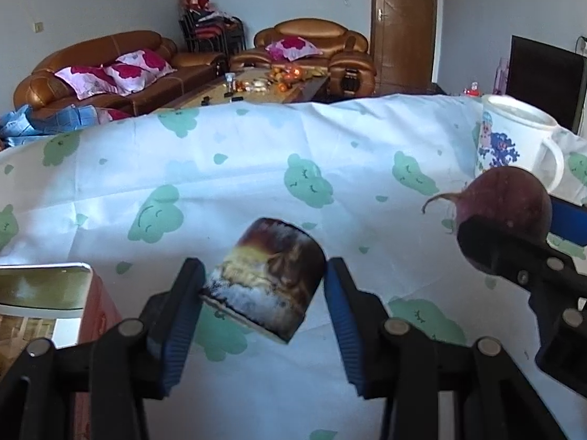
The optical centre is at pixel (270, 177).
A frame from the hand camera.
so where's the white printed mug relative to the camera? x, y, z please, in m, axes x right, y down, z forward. [0.256, -0.053, 0.248]
